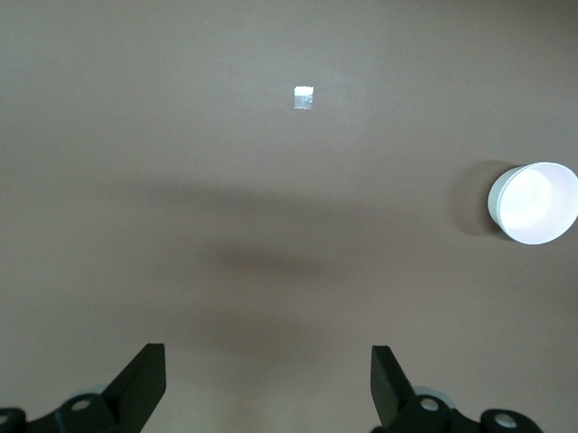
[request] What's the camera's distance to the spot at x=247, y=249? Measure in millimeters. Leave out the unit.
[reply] 549
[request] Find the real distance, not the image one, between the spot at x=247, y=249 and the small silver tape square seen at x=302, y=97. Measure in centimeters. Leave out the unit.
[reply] 24.1
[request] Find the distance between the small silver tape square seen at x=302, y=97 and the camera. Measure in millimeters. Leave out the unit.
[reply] 491
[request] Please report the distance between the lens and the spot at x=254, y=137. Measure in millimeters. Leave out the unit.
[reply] 504
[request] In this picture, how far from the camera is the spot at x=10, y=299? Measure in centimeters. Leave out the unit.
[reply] 56.1
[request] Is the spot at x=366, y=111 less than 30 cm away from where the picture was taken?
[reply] Nope.
